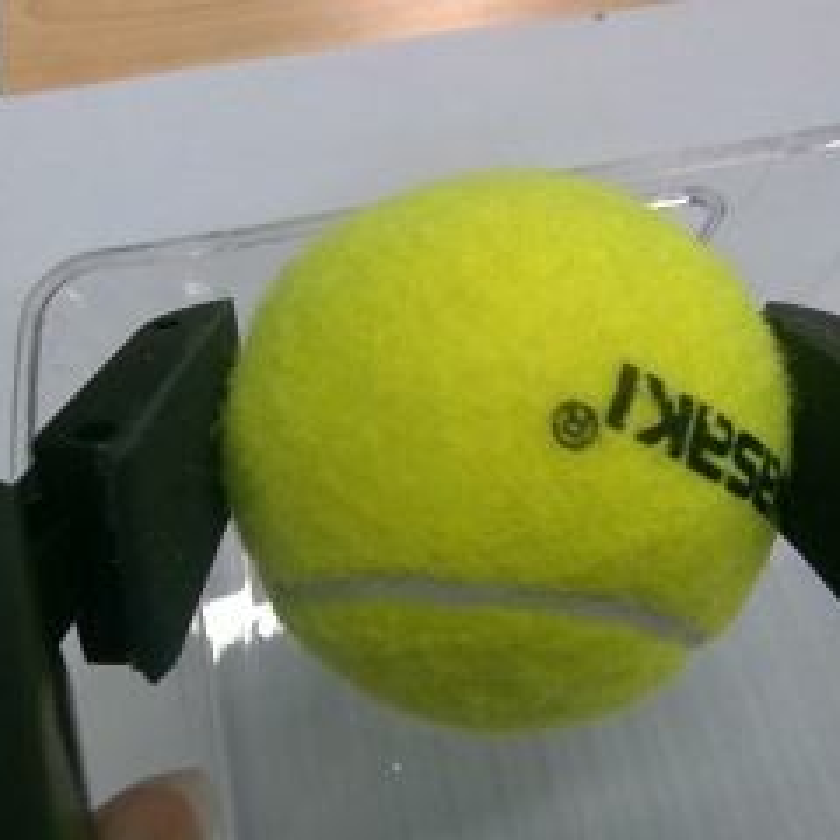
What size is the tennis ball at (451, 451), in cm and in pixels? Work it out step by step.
Actual size ≈ 6.8 cm
Endpoints: (225, 451), (789, 451)
Size in the image = 789 − 225 = 564 px
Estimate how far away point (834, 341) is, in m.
0.094
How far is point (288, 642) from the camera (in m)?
0.171
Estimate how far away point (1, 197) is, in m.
0.219
